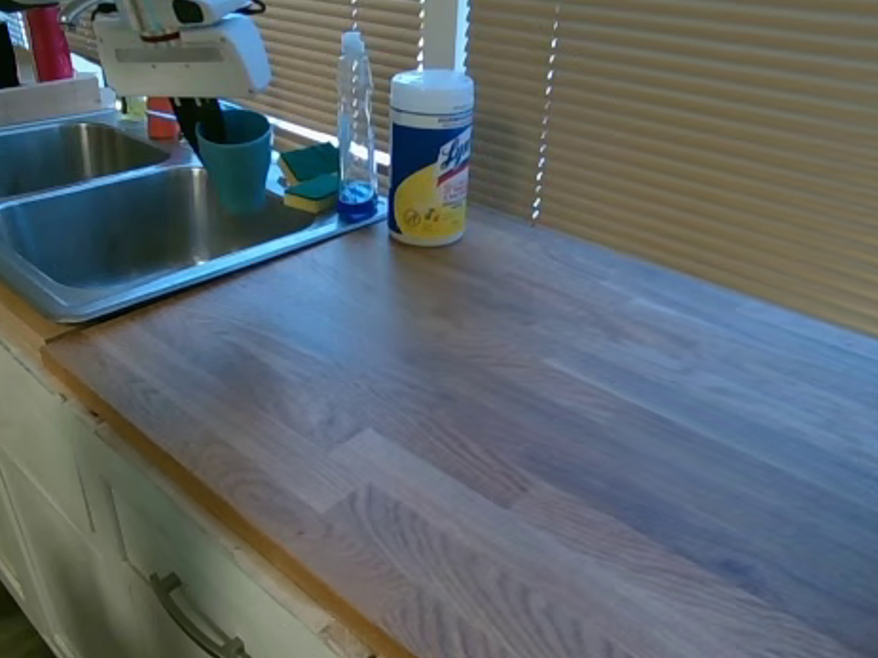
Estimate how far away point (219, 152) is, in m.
0.868
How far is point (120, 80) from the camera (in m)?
0.837
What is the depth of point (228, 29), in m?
0.731
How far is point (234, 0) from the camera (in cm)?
73.7
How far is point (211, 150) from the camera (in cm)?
85.7
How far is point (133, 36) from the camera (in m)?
0.789
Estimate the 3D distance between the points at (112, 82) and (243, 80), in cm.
18.1
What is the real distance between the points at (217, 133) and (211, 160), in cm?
3.1
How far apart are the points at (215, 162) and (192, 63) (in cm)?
11.9
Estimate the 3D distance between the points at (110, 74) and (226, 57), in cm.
16.7
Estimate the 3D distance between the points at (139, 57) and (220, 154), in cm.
13.2
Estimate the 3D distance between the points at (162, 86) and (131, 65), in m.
0.040
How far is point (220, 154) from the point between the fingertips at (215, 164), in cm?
1.6
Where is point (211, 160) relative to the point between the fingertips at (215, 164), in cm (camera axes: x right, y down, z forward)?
-0.1, 0.0, -1.7
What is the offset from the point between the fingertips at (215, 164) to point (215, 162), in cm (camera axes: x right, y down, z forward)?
0.4, 0.2, -1.7
